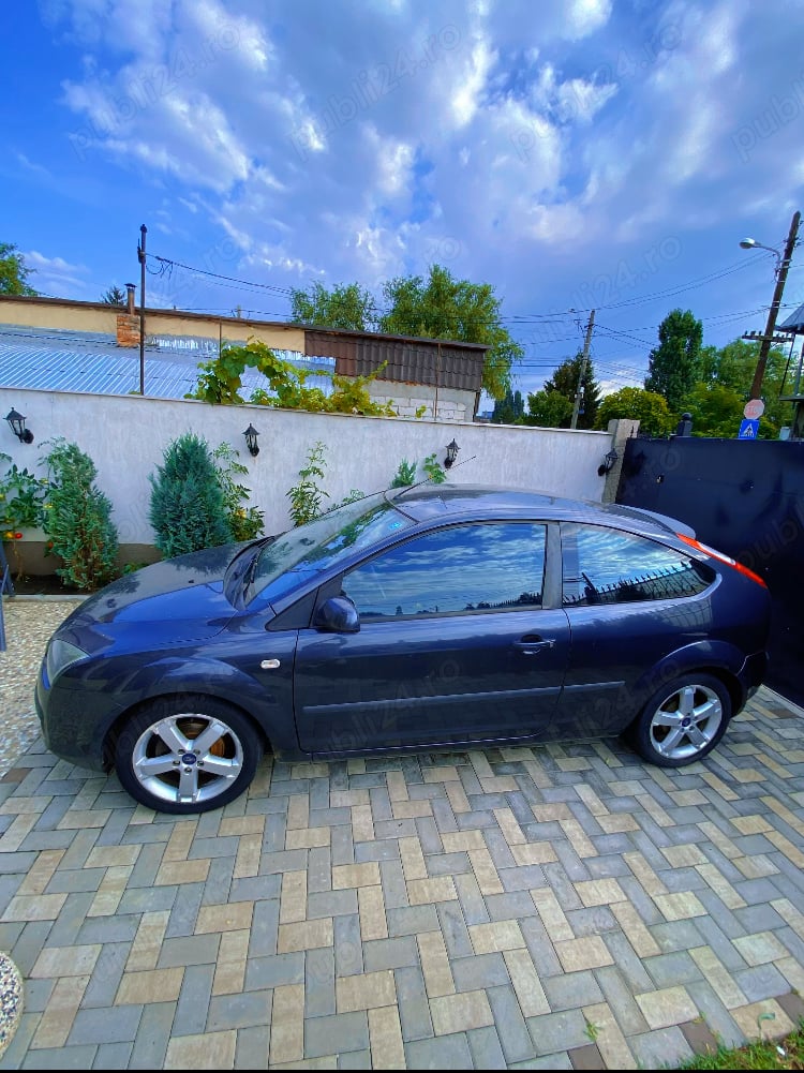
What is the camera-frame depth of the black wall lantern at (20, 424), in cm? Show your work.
Opposite edges: (11, 408), (29, 444)
Actual size across the line of sight ~ 42.4 cm
Size in the image = sqrt((29 - 11)**2 + (444 - 408)**2) = 40 px
Focal length ~ 450 px
Distance = focal length * actual size / size in the image = 450 * 42.4 / 40 = 477.0 cm
